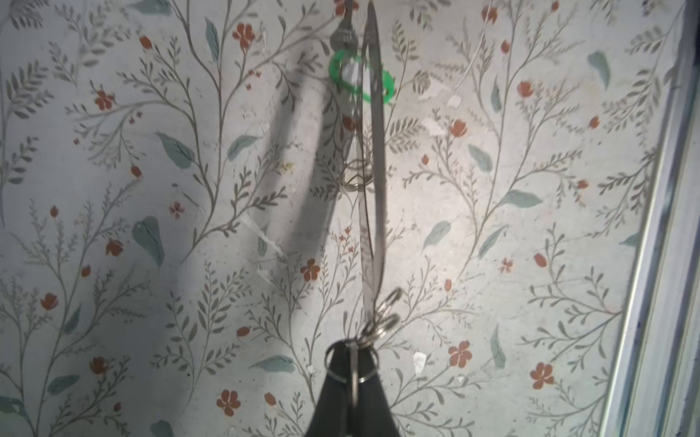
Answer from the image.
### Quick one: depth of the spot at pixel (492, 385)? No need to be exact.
~182mm

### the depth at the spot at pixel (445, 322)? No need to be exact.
~181mm

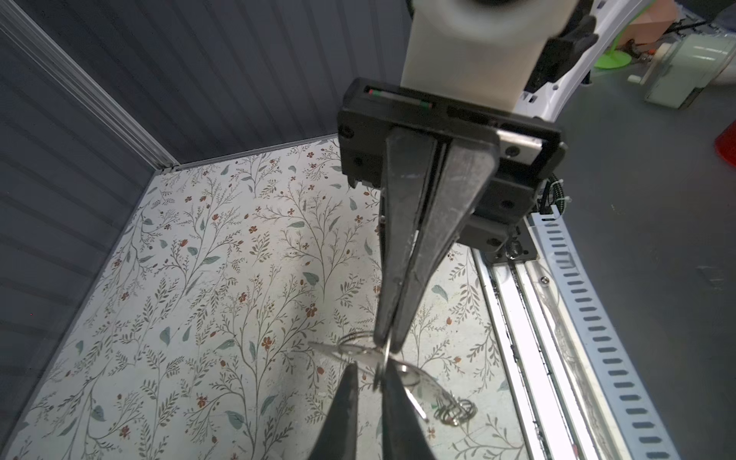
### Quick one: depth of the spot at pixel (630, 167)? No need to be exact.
~403mm

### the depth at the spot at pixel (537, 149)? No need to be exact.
~112mm

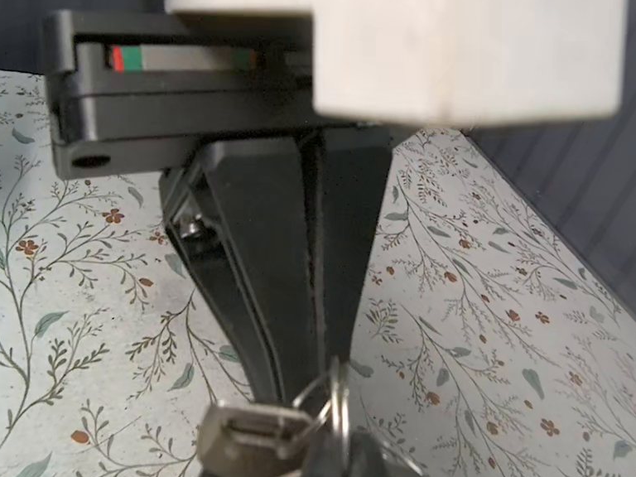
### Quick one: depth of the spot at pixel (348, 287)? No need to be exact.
~139mm

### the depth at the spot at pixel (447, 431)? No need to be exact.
~467mm

